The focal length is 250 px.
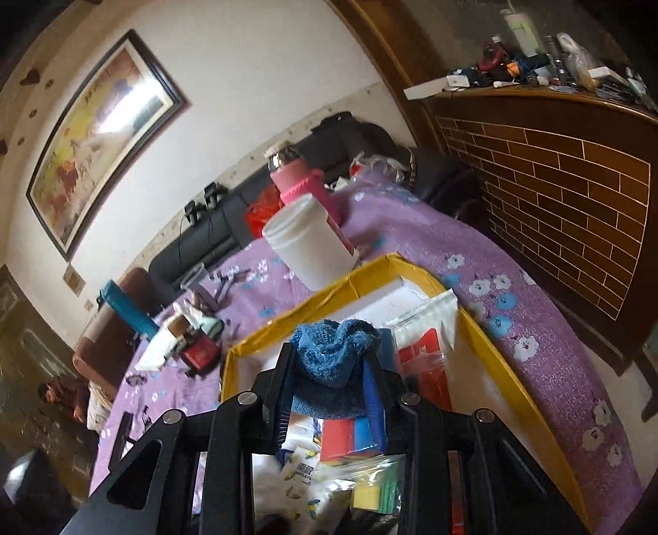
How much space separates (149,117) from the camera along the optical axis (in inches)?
44.20

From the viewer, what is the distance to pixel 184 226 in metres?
1.588

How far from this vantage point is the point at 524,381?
0.395 ft

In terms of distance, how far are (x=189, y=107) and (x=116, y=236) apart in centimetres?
118.2

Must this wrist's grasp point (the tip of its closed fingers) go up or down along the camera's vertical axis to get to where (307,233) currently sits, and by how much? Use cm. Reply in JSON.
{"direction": "up", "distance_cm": 9.4}

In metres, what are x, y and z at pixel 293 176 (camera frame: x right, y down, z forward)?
(-0.053, -0.181, 0.396)

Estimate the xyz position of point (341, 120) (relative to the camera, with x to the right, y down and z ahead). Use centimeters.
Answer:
(10.2, -96.8, 127.2)

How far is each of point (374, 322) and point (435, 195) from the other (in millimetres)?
842

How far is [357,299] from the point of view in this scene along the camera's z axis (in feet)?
0.894

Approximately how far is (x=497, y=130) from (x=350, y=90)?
1132mm

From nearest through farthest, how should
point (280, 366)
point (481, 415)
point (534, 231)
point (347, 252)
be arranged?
point (481, 415), point (280, 366), point (347, 252), point (534, 231)

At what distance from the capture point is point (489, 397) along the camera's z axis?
13.3 cm

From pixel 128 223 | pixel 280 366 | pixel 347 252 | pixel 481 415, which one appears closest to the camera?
pixel 481 415

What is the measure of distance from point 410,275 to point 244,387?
8.60 inches

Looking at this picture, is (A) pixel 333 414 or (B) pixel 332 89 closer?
(A) pixel 333 414

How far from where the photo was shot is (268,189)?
1.253 meters

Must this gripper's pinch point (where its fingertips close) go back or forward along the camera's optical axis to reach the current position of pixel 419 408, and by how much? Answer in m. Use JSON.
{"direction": "back", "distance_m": 0.056}

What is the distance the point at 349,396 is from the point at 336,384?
0.011 meters

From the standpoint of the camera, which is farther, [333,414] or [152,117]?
[152,117]

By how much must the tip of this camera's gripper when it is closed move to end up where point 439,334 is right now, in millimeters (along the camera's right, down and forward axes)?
(81, -1, 36)

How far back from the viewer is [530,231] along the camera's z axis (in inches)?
26.44

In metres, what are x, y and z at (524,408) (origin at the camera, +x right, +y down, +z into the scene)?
(0.114, 0.071, 0.097)

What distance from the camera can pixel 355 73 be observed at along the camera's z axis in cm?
121.3

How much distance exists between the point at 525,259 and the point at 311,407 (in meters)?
1.079

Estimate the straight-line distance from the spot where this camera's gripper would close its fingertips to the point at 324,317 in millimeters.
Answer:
148

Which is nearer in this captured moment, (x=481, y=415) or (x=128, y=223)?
(x=481, y=415)

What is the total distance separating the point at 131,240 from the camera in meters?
1.578
